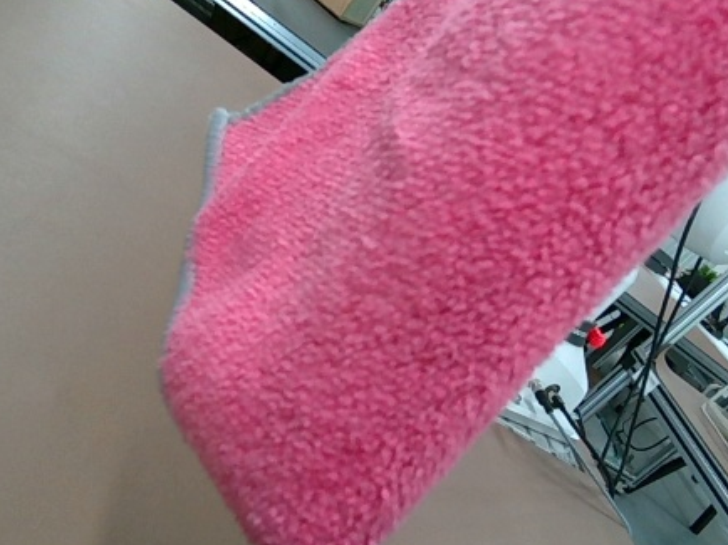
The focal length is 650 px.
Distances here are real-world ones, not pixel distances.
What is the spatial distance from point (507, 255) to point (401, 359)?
24mm

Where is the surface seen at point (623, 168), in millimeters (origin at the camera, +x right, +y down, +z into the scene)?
(39, -16, 97)

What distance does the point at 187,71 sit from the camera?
1.01 m

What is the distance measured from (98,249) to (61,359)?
0.452 feet

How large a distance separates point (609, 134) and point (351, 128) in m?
0.05

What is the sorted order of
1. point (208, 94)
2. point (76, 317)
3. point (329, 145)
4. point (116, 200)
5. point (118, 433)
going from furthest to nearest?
point (208, 94), point (116, 200), point (76, 317), point (118, 433), point (329, 145)

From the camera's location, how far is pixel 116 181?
62.9 centimetres

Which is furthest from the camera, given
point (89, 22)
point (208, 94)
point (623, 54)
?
point (208, 94)

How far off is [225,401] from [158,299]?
1.455ft

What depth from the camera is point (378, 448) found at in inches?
4.24

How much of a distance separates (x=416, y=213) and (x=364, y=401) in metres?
0.03

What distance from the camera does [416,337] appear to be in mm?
106

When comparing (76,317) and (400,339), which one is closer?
(400,339)

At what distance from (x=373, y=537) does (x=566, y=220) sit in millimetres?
61

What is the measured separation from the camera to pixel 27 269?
46.3cm

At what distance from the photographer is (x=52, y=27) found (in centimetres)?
80.8

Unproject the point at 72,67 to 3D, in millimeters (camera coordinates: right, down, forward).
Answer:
(-341, -240, 760)

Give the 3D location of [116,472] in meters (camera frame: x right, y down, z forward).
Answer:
(-0.147, 0.118, 0.383)

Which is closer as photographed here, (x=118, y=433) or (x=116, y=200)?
(x=118, y=433)

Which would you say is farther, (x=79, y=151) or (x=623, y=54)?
(x=79, y=151)

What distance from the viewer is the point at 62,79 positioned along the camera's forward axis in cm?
71.8

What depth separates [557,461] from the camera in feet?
2.69

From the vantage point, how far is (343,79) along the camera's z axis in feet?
0.45
